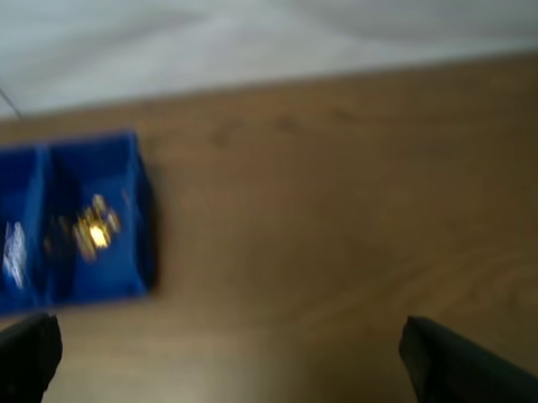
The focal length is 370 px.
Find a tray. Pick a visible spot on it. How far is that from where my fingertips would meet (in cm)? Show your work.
Where the fingertips would meet: pixel (235, 317), depth ≈ 9.9 cm
Tray: pixel (14, 302), depth ≈ 36.0 cm
Ahead = object depth − fingertip depth = 36.0 − 9.9 = 26.1 cm
Right of the fingertips ≈ -21.8 cm
Down from the fingertips ≈ 6.6 cm
Distance = √(ahead² + right² + down²) = √(26.1² + (-21.8)² + 6.6²) = 34.6 cm
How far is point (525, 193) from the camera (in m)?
0.424
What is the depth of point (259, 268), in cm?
39.4
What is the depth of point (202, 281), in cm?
38.9
